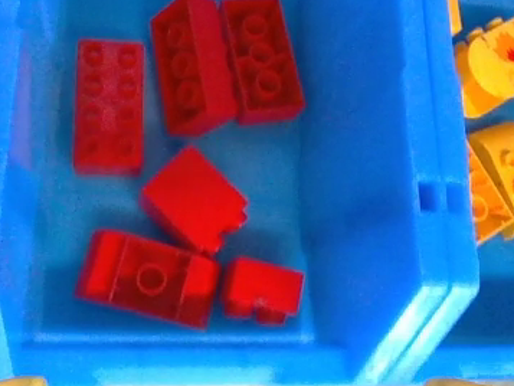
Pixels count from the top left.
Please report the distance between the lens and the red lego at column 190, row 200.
By my estimate, the red lego at column 190, row 200 is 0.254 m from the camera.
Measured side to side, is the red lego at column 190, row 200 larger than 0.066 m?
no
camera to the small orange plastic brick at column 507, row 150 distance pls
The z-distance from the camera to the small orange plastic brick at column 507, row 150 is 0.313 m.
